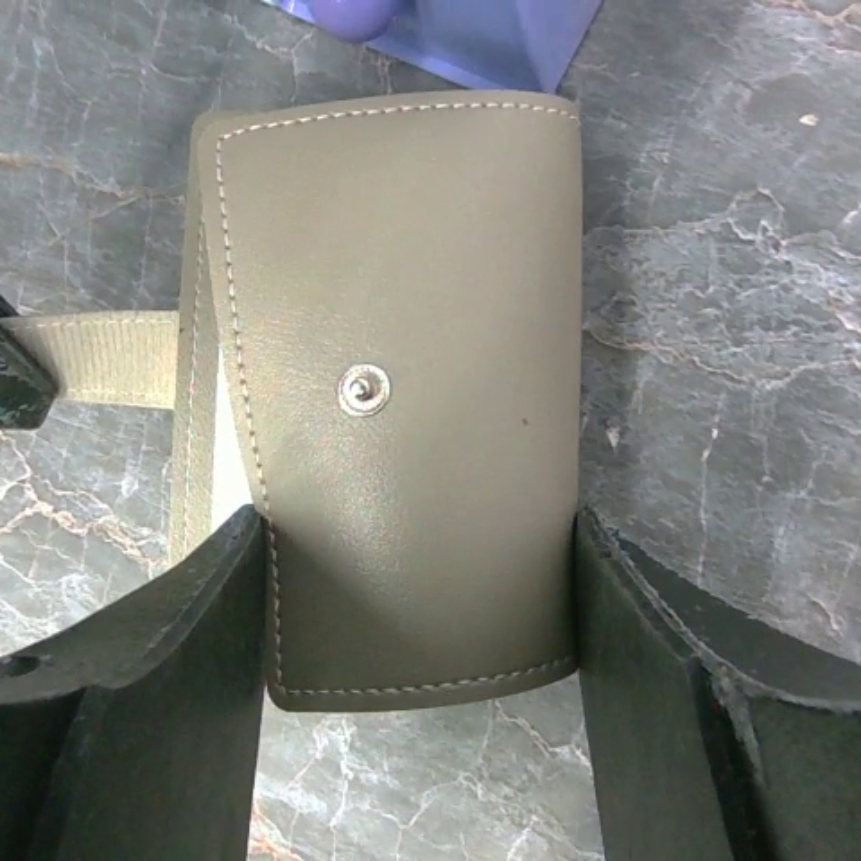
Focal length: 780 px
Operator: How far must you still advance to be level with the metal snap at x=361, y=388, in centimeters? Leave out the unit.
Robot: 0.6
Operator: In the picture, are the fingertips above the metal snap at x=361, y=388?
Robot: no
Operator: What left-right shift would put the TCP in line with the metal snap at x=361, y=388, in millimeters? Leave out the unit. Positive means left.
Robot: 11
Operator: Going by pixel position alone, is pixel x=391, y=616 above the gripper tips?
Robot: no
